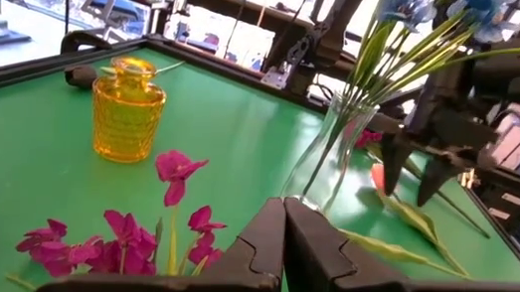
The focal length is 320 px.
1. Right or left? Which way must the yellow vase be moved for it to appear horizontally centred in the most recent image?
Right
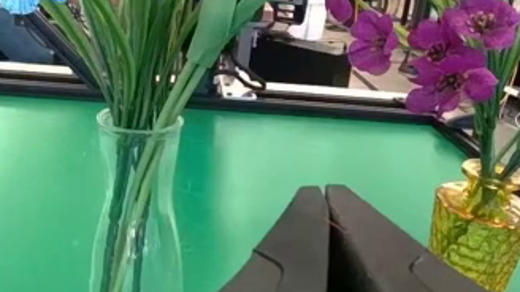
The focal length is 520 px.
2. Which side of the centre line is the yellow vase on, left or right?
Right
